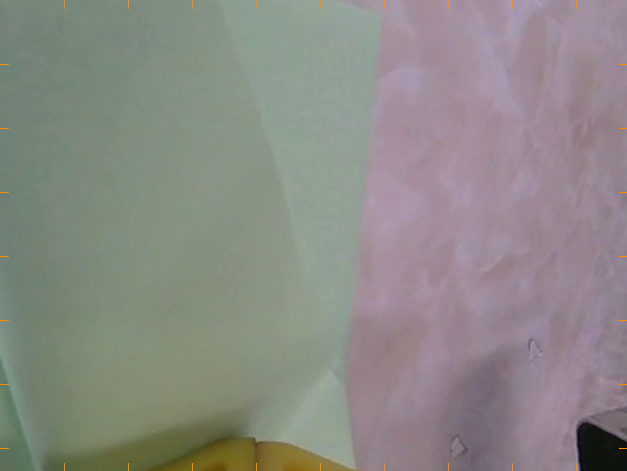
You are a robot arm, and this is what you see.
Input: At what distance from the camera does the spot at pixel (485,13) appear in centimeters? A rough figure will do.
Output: 14
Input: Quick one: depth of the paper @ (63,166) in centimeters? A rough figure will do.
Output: 6
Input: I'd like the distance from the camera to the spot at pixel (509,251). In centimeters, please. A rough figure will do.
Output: 18
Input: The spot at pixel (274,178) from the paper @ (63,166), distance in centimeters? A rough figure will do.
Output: 3
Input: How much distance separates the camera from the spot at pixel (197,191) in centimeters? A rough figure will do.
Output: 8
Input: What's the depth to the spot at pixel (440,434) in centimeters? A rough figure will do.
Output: 16
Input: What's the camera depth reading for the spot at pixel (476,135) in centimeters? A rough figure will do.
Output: 15
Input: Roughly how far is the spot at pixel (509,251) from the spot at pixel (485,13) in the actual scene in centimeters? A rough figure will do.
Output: 6
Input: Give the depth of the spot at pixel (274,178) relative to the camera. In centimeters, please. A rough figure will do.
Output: 9
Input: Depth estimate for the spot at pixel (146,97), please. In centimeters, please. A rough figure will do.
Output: 7
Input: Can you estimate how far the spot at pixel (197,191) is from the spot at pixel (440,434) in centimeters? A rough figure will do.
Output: 11
